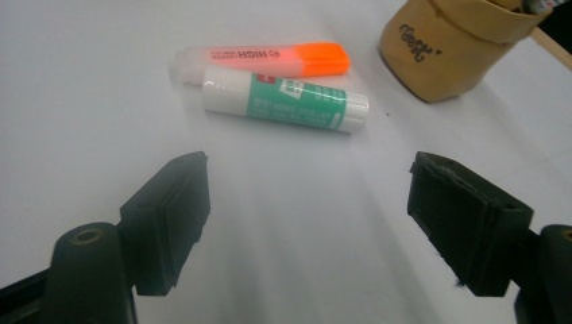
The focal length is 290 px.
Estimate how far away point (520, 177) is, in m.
0.207
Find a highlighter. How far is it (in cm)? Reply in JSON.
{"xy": [312, 58], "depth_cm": 20.4}
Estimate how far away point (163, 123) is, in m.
0.166
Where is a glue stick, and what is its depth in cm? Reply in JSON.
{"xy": [240, 92], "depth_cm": 16.2}
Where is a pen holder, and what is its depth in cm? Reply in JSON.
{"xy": [447, 37], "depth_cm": 19.0}
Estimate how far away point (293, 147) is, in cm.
17.7
